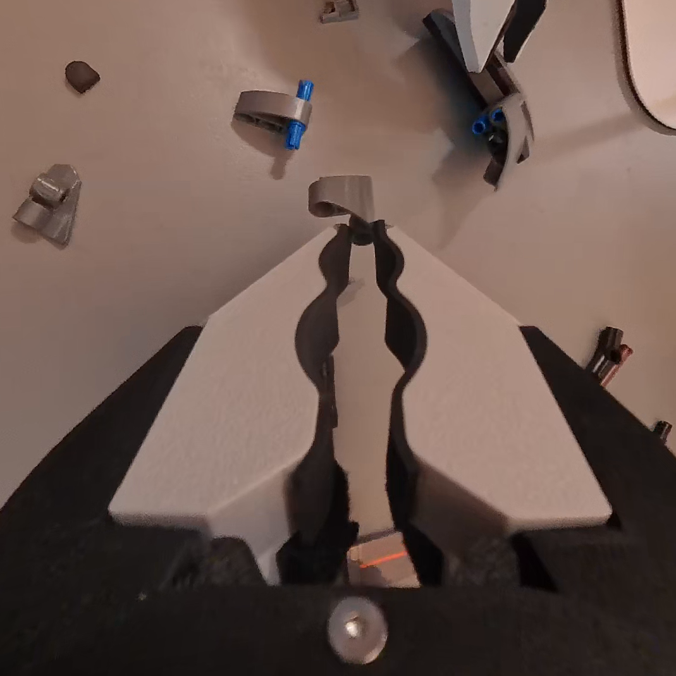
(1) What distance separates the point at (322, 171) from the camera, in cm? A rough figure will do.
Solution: approx. 18 centimeters
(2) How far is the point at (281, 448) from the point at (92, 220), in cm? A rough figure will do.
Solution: approx. 12 centimeters
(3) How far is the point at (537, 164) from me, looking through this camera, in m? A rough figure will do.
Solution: approx. 0.21 meters
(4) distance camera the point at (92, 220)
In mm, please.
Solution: approx. 158 millimeters
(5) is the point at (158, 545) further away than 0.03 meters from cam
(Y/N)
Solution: Y
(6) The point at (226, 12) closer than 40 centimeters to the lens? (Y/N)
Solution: Y
